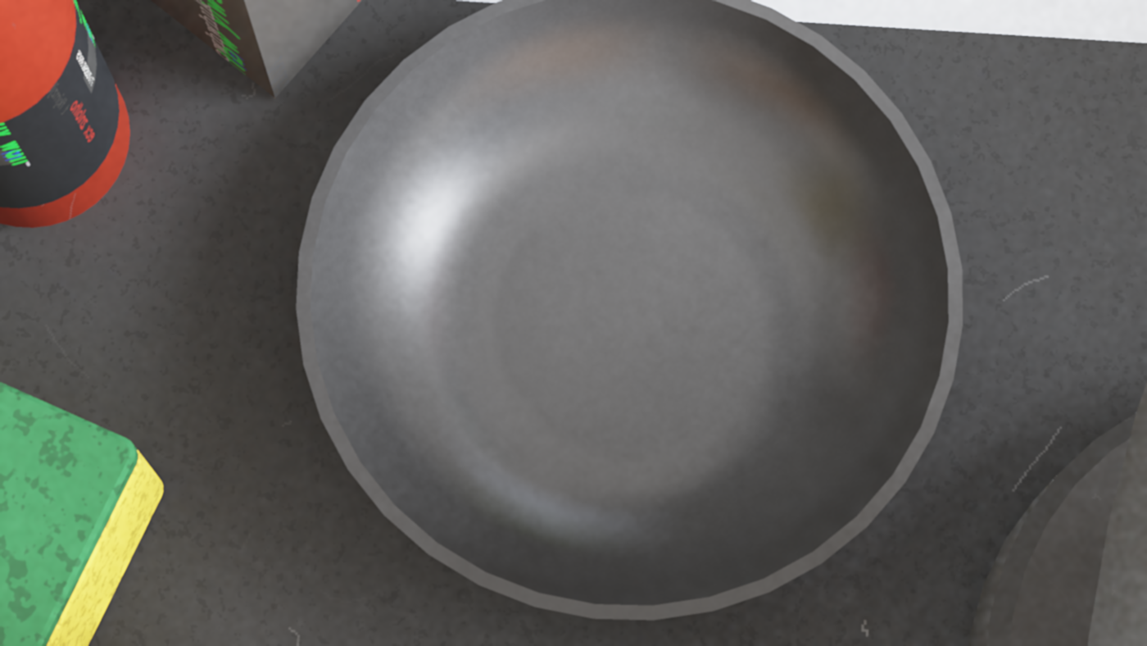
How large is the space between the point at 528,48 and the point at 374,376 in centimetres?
8.0

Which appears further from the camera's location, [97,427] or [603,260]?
[603,260]

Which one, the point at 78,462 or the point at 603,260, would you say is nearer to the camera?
the point at 78,462

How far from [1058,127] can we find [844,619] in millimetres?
123

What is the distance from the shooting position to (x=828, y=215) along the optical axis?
22.76 inches

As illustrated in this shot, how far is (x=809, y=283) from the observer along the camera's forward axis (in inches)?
22.79

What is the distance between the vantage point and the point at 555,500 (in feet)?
1.854

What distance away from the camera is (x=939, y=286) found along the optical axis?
21.90 inches

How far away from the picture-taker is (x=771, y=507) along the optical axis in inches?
22.02

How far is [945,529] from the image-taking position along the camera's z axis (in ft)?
1.872

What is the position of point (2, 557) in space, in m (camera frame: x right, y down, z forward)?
(-0.115, 0.047, 0.527)

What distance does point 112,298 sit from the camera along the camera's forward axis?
1.913 feet

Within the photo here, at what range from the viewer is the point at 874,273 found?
0.571m

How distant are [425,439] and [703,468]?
61 millimetres

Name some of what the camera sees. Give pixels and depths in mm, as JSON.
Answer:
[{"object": "bowl", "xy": [629, 302], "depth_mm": 579}]

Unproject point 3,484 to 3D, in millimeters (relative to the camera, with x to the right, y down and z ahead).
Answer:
(-116, 33, 531)

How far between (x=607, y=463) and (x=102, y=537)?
0.361 ft
